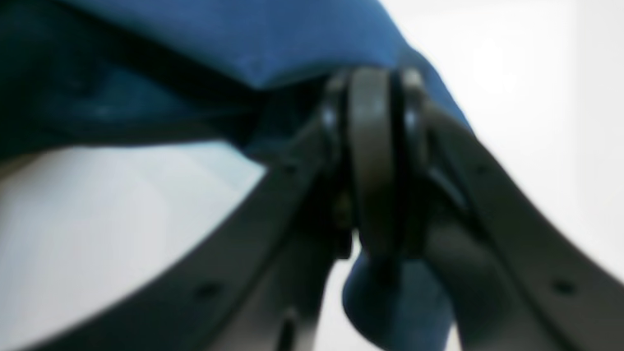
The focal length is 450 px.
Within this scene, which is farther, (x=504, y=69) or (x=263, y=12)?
(x=504, y=69)

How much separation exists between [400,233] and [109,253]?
144 millimetres

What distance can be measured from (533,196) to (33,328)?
0.225m

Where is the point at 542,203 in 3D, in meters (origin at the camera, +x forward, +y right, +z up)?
(0.219, 0.119, -0.015)

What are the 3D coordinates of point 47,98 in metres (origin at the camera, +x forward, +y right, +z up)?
(0.191, -0.100, 0.031)

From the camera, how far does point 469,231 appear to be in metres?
0.073

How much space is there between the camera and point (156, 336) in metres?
0.055

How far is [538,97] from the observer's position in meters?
0.229

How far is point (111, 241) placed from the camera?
0.674 feet

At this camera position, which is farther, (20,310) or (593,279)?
(20,310)

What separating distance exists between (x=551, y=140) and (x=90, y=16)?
0.721 feet

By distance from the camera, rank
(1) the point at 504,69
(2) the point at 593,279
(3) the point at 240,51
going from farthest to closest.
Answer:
(1) the point at 504,69 > (3) the point at 240,51 > (2) the point at 593,279

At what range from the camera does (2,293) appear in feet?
0.658

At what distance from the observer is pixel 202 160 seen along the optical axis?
208 mm

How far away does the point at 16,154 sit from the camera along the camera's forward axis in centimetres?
20.2

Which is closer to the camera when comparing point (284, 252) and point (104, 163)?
point (284, 252)

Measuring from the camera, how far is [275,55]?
0.165 m

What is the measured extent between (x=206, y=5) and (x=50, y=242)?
114 millimetres

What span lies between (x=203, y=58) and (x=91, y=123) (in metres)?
0.055

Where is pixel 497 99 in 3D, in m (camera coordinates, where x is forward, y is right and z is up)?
(0.227, 0.100, 0.040)

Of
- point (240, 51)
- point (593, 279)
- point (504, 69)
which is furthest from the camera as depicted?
point (504, 69)

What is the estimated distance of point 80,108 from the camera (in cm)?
19.2

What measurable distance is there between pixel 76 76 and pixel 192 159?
5.4 cm
